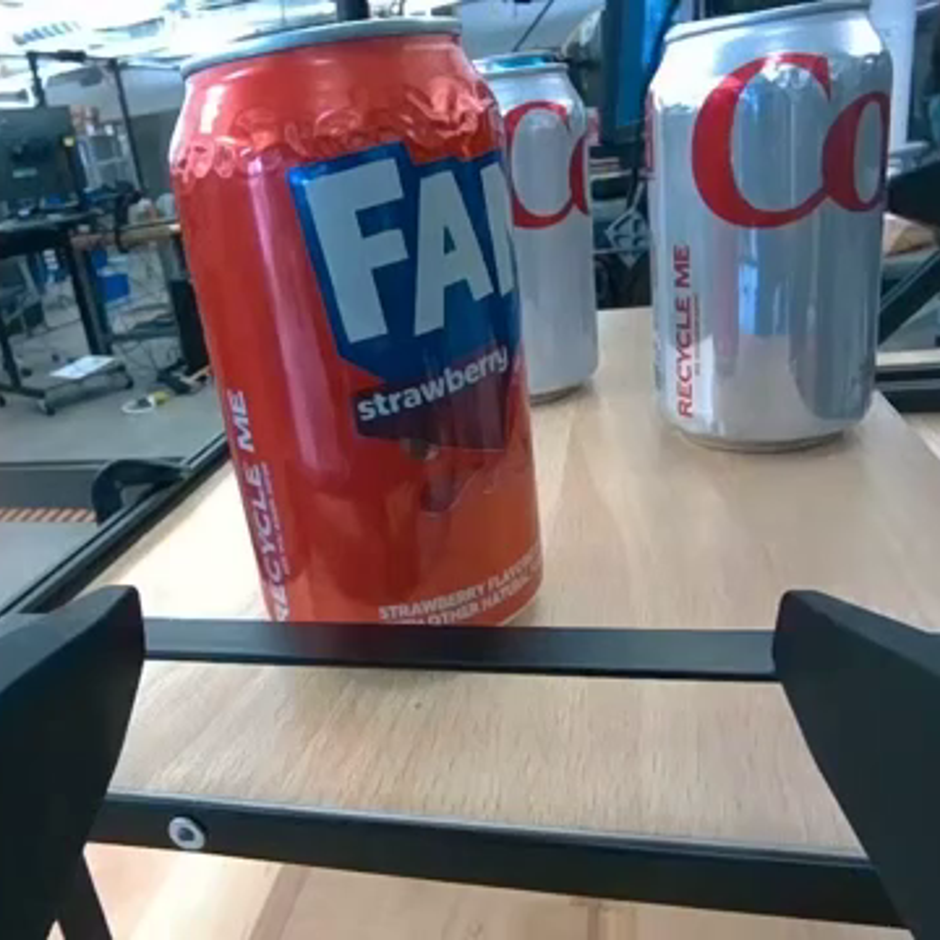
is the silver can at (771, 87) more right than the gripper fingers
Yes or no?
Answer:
yes
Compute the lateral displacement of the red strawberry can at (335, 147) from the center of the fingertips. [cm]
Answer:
left 2.0
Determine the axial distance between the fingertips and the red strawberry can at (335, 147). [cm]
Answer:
8.1
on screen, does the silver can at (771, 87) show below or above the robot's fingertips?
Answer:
above
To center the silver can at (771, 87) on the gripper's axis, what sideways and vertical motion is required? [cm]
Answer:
right 10.2, then up 7.9
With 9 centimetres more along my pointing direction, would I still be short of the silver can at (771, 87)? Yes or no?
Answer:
yes
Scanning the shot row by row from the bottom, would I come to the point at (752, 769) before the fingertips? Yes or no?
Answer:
yes
